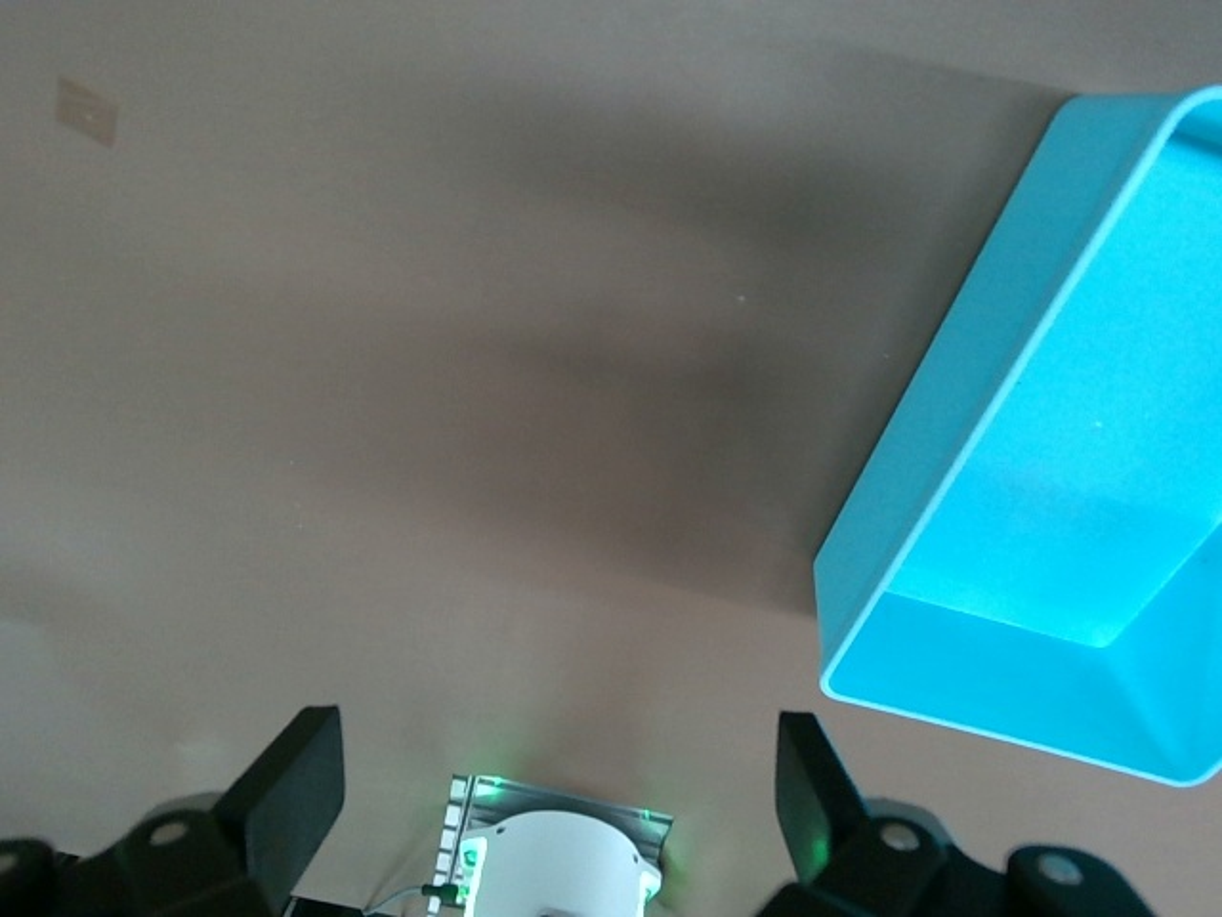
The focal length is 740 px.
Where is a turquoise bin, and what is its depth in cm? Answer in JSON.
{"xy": [1020, 558], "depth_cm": 47.4}
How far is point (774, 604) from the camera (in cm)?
51.2
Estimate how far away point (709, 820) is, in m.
0.646
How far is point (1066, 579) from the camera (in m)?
0.479
